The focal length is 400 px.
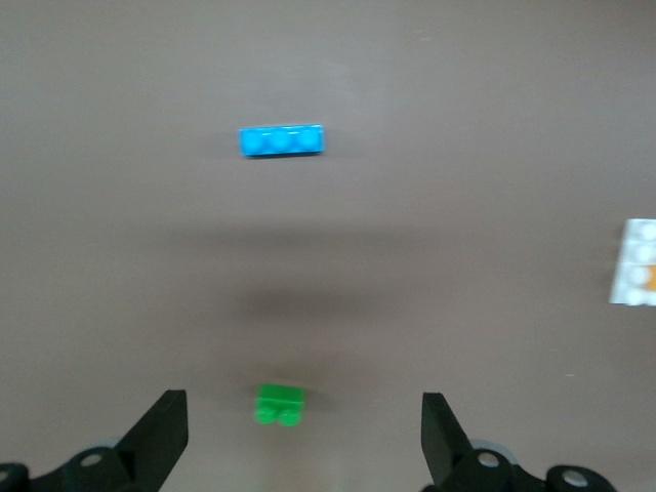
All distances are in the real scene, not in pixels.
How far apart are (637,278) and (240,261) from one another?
56.0 cm

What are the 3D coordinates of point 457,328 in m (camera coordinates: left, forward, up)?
(-0.185, 0.581, -0.114)

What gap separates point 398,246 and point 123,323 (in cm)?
39.7

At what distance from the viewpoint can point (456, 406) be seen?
61.4cm

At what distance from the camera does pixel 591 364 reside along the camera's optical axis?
61.0cm

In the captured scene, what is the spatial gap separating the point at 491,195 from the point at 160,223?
0.443m

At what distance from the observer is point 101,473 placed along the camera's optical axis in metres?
0.099

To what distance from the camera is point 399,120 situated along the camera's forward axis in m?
0.505

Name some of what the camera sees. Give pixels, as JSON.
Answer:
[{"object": "yellow block", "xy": [648, 278]}]

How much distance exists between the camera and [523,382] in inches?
24.03

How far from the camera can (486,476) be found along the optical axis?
0.097 m

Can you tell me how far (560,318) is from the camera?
0.587 meters

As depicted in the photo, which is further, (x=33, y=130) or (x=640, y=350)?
(x=640, y=350)

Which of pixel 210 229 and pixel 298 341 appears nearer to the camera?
pixel 210 229

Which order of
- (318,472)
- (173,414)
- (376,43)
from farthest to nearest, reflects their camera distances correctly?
(318,472) > (376,43) > (173,414)

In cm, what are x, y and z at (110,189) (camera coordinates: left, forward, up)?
(28.3, 50.6, 7.9)

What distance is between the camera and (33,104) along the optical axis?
47.6 centimetres

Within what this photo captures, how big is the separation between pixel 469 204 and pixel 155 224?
0.421 m
